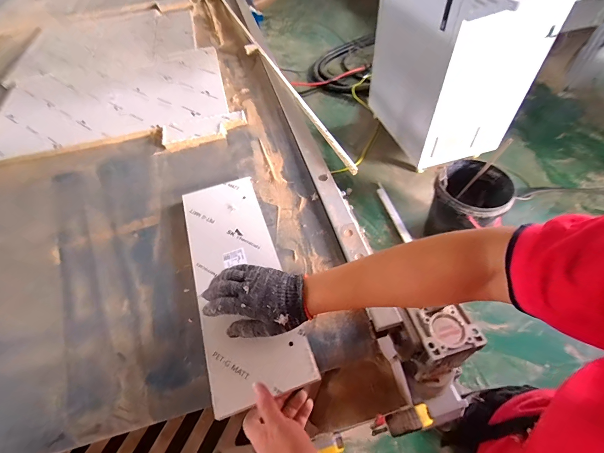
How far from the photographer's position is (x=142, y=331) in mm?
510

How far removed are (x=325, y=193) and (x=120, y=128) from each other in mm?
637

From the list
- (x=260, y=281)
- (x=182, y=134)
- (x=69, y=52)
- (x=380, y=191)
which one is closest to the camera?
(x=260, y=281)

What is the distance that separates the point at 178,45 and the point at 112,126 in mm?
581

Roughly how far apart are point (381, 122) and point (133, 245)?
2.348m

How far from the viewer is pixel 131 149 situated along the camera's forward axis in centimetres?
82.8

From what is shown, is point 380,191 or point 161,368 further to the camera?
point 380,191

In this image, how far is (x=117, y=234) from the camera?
0.653 meters

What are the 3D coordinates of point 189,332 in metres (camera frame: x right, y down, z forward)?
(-0.186, 0.174, 0.506)

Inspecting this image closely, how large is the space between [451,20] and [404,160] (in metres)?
0.966

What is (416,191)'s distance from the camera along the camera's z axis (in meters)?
2.061

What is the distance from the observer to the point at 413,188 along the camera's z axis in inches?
82.99

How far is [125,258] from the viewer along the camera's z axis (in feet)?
2.000

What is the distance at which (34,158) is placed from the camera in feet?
2.690

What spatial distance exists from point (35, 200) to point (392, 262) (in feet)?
2.649

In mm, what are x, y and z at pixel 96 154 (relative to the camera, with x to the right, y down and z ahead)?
(-553, -193, 826)

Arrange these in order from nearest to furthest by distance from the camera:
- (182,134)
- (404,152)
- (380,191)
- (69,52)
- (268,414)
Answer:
(268,414) → (182,134) → (69,52) → (380,191) → (404,152)

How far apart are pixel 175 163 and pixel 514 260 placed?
750 mm

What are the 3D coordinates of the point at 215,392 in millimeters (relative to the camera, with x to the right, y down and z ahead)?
(-122, 235, 434)

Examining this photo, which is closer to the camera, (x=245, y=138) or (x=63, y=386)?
(x=63, y=386)

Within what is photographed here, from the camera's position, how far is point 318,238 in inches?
23.64

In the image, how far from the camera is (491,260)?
0.322 m

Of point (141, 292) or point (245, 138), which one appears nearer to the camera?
point (141, 292)
